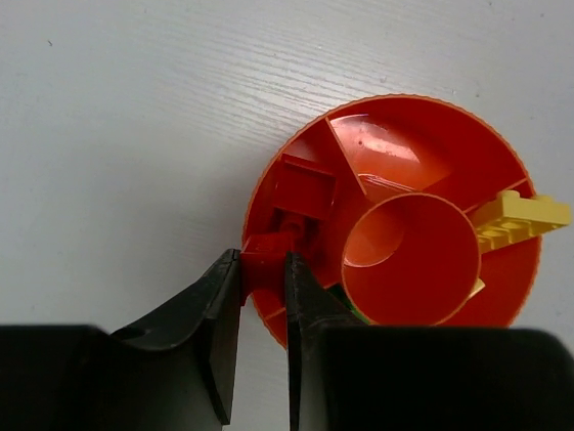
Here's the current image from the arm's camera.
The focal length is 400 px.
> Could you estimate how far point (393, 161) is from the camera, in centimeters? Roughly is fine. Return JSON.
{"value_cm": 25}
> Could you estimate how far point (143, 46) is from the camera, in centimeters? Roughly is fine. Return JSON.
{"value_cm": 27}
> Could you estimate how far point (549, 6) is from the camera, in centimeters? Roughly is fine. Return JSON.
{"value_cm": 27}
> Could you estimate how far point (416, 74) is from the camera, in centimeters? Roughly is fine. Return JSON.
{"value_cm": 28}
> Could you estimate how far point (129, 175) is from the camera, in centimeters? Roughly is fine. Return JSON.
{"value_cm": 28}
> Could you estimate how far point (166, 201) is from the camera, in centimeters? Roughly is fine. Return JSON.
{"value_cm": 28}
